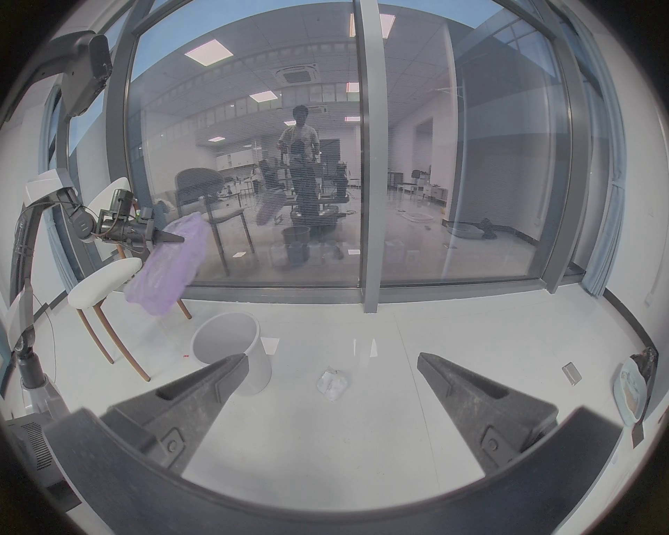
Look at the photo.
Quick one: depth of pixel (441, 279)? Use a full sentence. The z-distance from the camera to pixel (441, 279) is 95.1 cm.
At what distance from the camera does pixel (328, 130) appear? Use a full sentence. Seen from the camera, pixel (328, 130) lies at a depth of 65.1 cm.
Say the depth of pixel (386, 348). Use a full sentence. Seen from the camera, pixel (386, 348) lies at a depth of 64.5 cm.
distance from camera to pixel (438, 266)? Use a full sentence. From the viewpoint of this photo, pixel (438, 266) is 93.7 cm away.
What is the distance between pixel (386, 348) and pixel (441, 279), measured point to point? Use a full sentence. distance from pixel (386, 348) to pixel (441, 279) is roughly 57.5 cm
I want to know how far pixel (383, 306) is from the camera. Use a full sentence. Pixel (383, 306) is at a depth of 85.8 cm.
Let me know the depth of pixel (182, 349). Use a full sentence. In camera coordinates, pixel (182, 349) has a depth of 65.0 cm.
Give me the range from the camera to pixel (185, 343). Use a full sentence. In this image, the depth of pixel (185, 343) is roughly 67.8 cm.
